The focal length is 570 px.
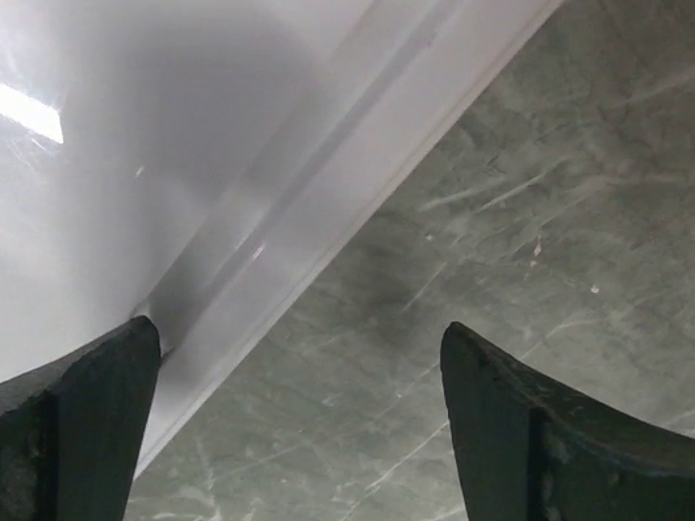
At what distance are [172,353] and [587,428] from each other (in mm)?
119

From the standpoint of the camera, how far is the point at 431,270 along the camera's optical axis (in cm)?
16.6

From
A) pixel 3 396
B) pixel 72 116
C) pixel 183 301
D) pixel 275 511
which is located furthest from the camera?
pixel 275 511

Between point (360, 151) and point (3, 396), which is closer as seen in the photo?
point (3, 396)

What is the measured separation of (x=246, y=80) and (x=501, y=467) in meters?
0.098

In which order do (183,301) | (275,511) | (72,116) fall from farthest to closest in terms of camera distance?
(275,511) → (183,301) → (72,116)

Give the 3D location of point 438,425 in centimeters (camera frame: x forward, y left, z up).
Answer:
(19.9, -3.1, -5.8)

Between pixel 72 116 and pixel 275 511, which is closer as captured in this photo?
pixel 72 116

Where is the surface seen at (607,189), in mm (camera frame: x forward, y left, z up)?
(161, -72, 20)

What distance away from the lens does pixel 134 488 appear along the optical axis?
193 mm

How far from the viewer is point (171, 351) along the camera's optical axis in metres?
0.164

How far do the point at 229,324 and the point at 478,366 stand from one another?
79 millimetres

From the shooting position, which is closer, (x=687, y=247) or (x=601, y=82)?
(x=601, y=82)

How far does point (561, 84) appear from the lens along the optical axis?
0.144m

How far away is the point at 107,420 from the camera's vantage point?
110 mm

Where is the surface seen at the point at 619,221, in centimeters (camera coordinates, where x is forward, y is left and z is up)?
(16.7, -7.9, 1.1)

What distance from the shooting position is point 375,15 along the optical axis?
0.128 m

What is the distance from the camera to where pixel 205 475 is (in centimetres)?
19.5

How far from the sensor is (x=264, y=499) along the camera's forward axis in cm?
20.6

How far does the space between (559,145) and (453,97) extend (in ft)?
0.108

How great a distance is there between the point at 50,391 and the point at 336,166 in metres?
0.085

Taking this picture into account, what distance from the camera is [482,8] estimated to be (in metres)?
0.132

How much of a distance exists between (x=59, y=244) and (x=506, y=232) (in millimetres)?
121
